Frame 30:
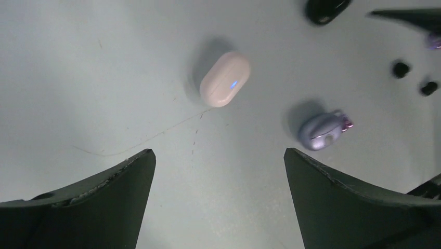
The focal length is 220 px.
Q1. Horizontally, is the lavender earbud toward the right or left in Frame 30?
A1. Right

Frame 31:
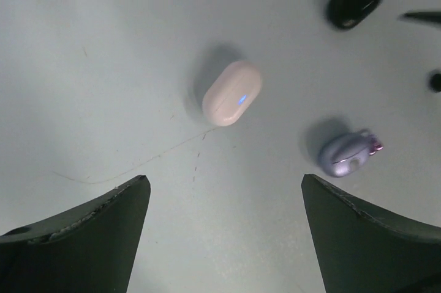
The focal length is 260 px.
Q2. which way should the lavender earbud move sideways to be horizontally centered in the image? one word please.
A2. Left

